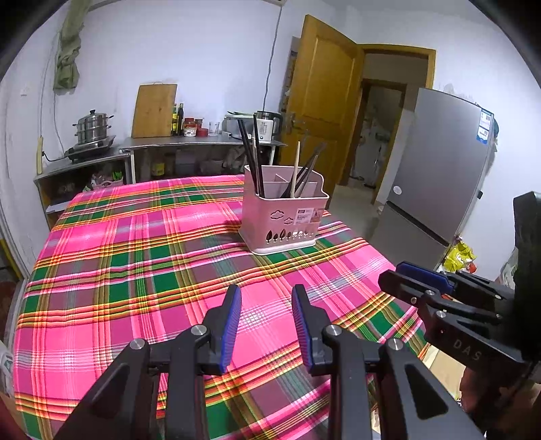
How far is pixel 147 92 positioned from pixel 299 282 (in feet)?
5.56

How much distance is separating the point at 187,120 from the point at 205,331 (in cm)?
173.4

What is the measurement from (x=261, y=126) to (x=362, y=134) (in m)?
2.77

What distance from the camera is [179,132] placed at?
1.39 m

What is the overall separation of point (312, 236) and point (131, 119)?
5.408 feet

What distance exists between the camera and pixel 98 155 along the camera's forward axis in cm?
87.8

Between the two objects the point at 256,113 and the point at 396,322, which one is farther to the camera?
the point at 256,113

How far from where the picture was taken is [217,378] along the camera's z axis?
0.614 ft

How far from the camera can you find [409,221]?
38.99 inches

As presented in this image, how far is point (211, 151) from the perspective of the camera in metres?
1.58

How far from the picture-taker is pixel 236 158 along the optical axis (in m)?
1.68

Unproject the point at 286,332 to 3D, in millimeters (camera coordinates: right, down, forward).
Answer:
(24, 126, 253)

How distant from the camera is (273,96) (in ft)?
5.36

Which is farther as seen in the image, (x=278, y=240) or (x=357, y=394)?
(x=278, y=240)

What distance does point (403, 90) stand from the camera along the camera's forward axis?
198.9 centimetres

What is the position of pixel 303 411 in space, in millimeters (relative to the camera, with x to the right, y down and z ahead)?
(38, 189, 164)

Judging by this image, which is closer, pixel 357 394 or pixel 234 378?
pixel 357 394

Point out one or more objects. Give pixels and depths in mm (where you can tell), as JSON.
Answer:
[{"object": "plaid tablecloth", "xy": [135, 270], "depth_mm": 290}, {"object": "pale wooden chopstick", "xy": [296, 166]}, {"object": "pink utensil basket", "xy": [284, 216], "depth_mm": 359}, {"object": "grey fridge", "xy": [439, 169], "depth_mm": 776}]
